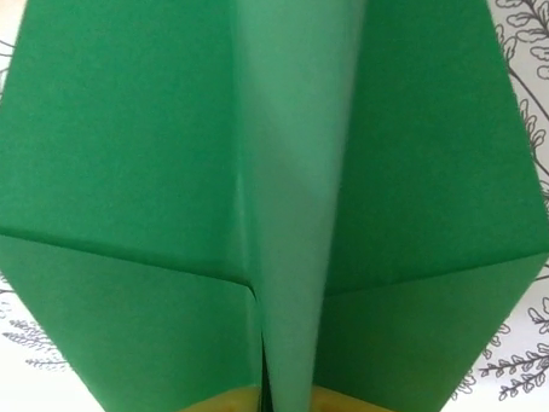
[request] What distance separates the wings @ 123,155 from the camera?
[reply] 75 millimetres
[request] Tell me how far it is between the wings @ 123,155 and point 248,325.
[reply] 36 millimetres
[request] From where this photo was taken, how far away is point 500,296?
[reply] 81 millimetres
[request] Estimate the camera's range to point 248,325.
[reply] 82 millimetres
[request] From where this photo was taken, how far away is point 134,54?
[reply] 74 millimetres
